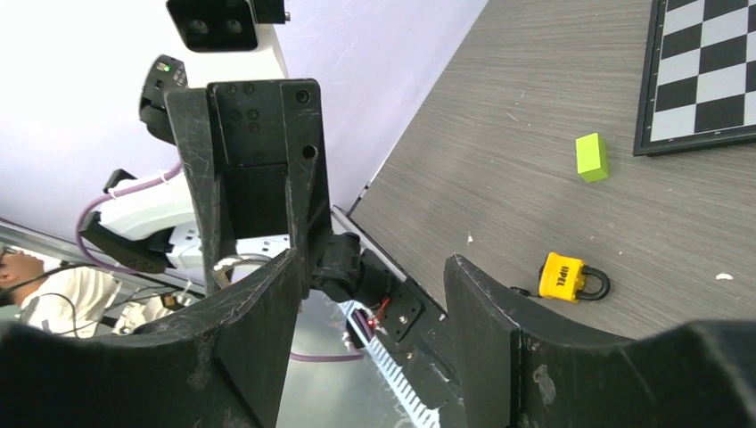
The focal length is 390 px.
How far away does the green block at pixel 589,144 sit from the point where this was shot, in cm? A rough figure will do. roughly 44 cm
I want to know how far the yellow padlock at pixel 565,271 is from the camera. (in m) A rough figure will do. roughly 0.40 m
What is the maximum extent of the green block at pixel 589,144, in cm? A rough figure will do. roughly 5 cm
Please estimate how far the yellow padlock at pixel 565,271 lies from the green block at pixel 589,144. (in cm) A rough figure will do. roughly 15 cm
